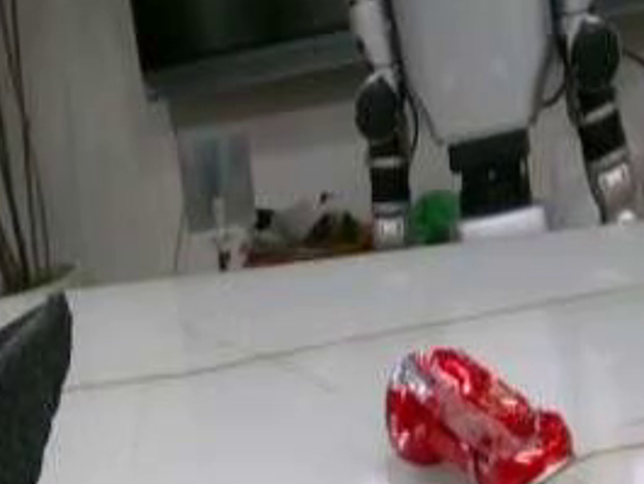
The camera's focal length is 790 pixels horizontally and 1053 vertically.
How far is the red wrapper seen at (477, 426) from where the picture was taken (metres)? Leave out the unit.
0.43
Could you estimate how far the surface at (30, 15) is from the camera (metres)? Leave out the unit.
2.92
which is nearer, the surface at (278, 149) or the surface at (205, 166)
surface at (205, 166)
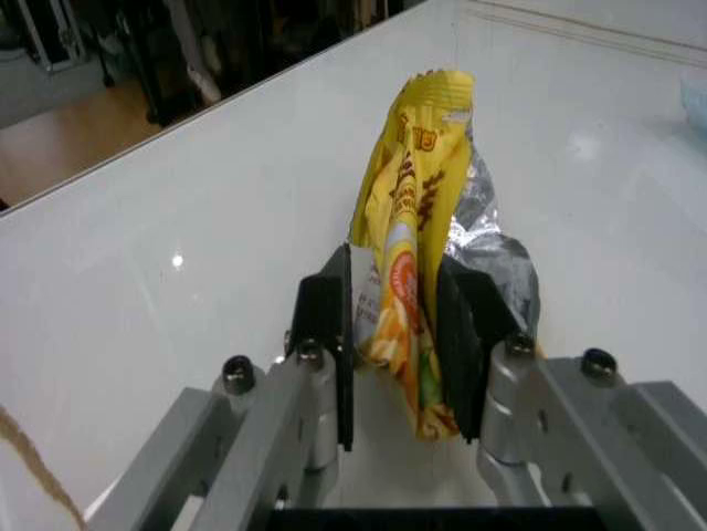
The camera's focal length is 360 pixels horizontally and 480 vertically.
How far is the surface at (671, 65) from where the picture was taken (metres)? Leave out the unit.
0.26
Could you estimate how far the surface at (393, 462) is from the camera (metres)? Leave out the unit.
0.11
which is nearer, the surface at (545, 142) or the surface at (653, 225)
surface at (653, 225)
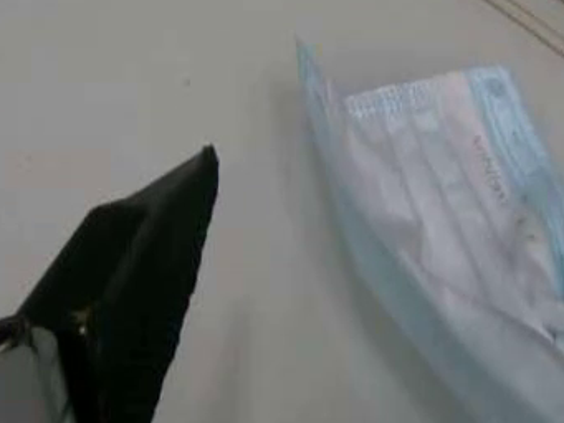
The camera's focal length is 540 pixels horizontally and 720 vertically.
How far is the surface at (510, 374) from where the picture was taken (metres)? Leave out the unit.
0.15
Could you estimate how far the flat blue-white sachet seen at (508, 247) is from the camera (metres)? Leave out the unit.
0.16
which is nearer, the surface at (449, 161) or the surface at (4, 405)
surface at (4, 405)
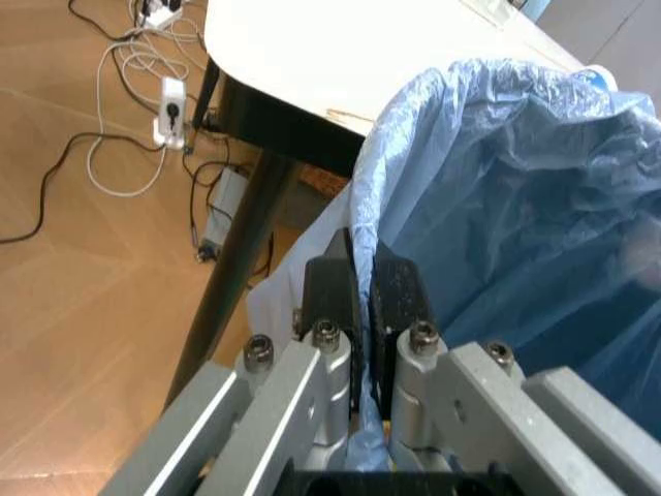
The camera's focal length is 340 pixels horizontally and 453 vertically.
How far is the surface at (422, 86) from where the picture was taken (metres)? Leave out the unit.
0.15
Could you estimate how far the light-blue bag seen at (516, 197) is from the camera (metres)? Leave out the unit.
0.20
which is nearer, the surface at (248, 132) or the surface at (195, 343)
surface at (248, 132)
